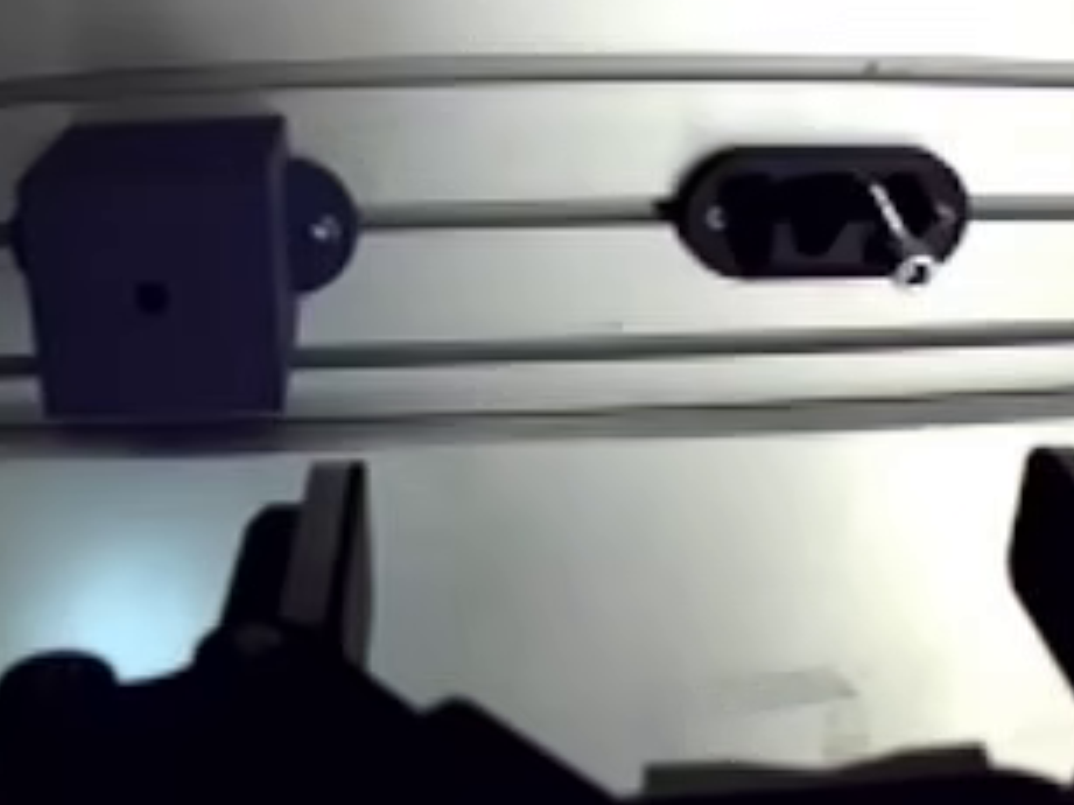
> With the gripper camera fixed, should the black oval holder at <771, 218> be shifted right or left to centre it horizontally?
left
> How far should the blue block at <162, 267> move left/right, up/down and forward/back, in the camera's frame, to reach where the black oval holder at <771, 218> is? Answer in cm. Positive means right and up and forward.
19.0, 1.9, 5.8
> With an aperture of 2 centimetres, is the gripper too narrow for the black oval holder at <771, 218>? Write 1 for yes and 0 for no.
1
